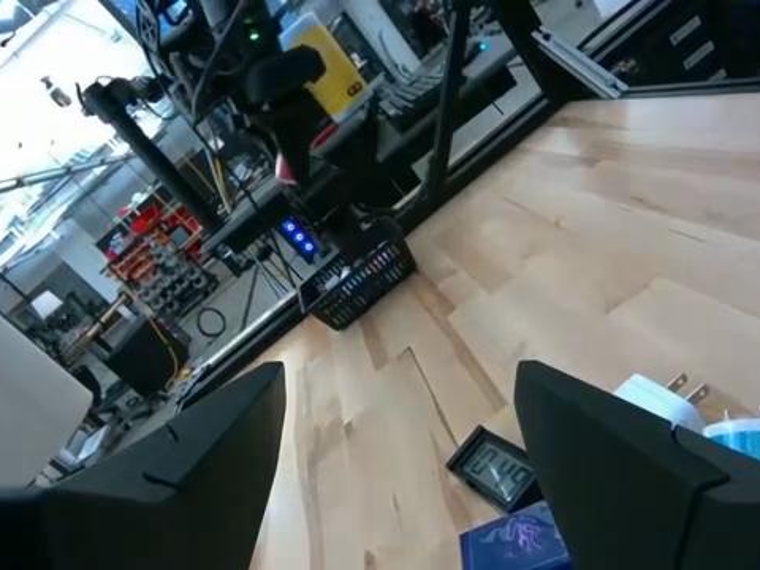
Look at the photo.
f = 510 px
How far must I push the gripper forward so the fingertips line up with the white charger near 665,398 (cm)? 10.4 cm
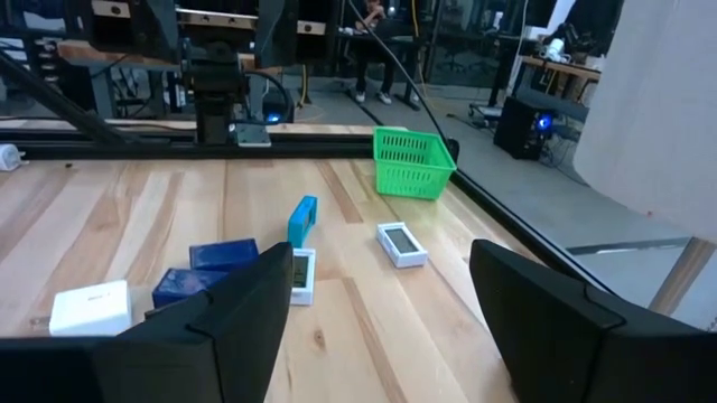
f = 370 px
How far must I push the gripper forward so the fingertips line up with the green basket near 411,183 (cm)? 39.2 cm
